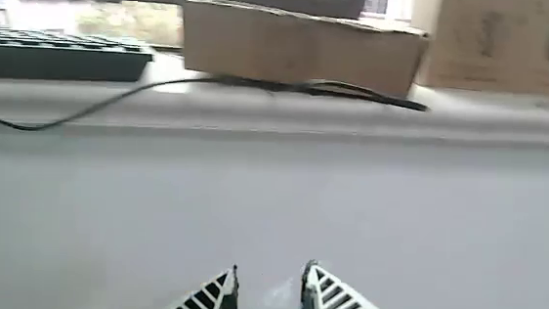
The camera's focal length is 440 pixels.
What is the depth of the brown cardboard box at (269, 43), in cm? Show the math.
Actual span ≈ 17.7 cm
Opposite edges: (183, 29), (416, 69)
Apparent span = sqrt((416 - 183)^2 + (69 - 29)^2) = 236 px
Depth = focal length * actual span / apparent span = 440 * 17.7 / 236 = 33.0 cm
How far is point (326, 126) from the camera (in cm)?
36.4
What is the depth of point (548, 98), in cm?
44.1
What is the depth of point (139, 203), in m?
0.38
